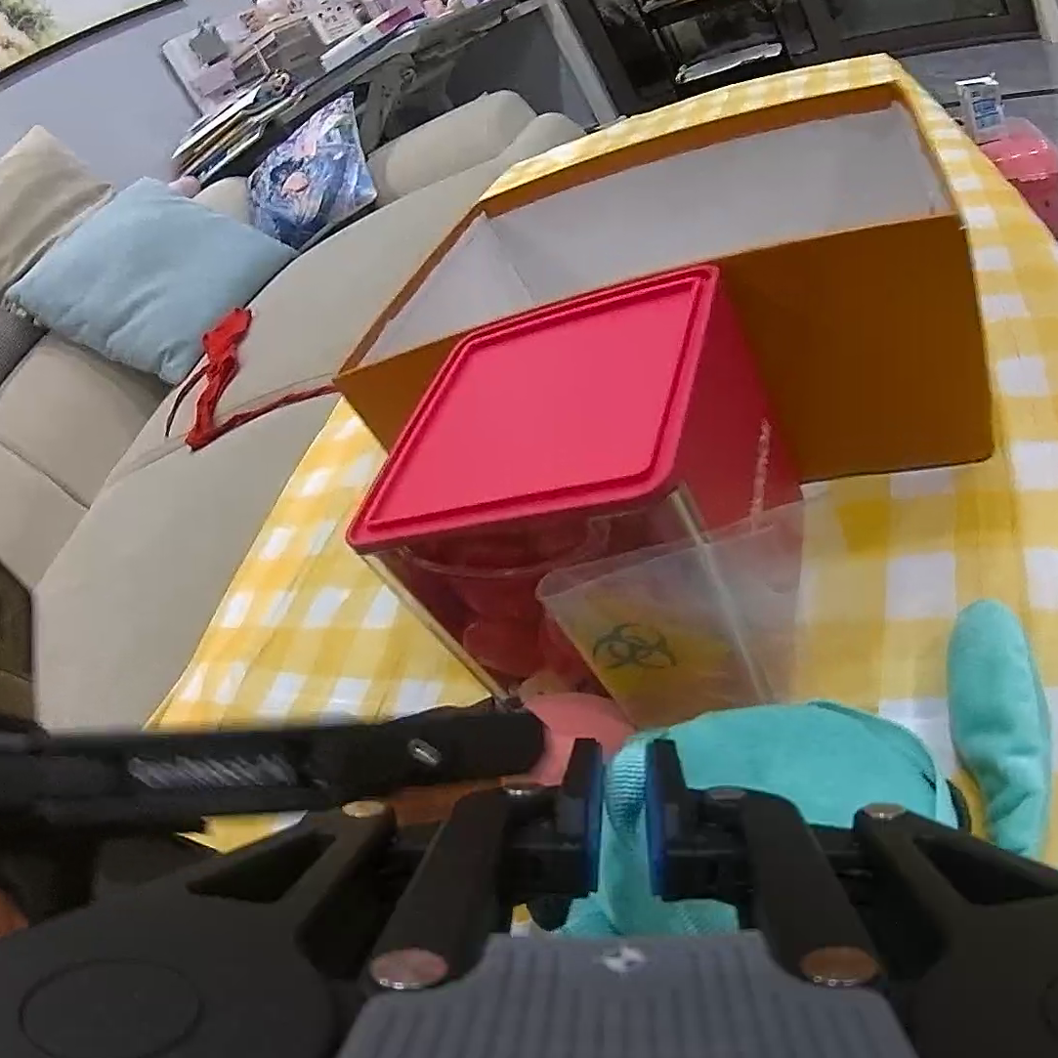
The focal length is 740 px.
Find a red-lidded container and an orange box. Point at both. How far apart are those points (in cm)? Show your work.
Red-lidded container: pixel (608, 421), depth ≈ 21.4 cm
Orange box: pixel (809, 184), depth ≈ 40.2 cm
Offset across the image ≈ 23.7 cm
Depth offset = 40.2 - 21.4 = 18.8 cm
Straight-line distance = √(offset across the image² + depth offset²) = √(23.7² + 18.8²) = 30.3 cm
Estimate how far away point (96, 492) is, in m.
0.983
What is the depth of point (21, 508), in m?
0.869
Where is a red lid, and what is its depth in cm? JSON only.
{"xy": [559, 408], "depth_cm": 23.0}
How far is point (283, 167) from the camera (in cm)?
126.6
